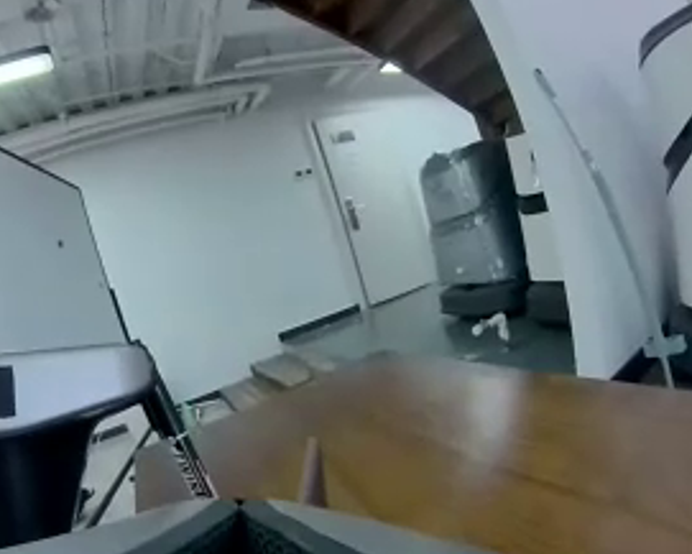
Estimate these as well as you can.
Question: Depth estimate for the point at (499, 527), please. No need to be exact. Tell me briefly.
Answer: The distance from the camera to the point at (499, 527) is 0.30 meters.

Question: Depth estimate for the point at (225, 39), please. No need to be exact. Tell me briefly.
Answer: The distance from the camera to the point at (225, 39) is 2.55 meters.

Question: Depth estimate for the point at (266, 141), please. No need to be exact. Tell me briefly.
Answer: The distance from the camera to the point at (266, 141) is 3.53 meters.

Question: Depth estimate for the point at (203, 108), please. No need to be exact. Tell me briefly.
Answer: The distance from the camera to the point at (203, 108) is 3.08 meters.

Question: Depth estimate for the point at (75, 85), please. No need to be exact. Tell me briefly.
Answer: The distance from the camera to the point at (75, 85) is 2.33 meters.

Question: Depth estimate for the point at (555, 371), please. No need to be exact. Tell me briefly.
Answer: The distance from the camera to the point at (555, 371) is 1.46 meters.

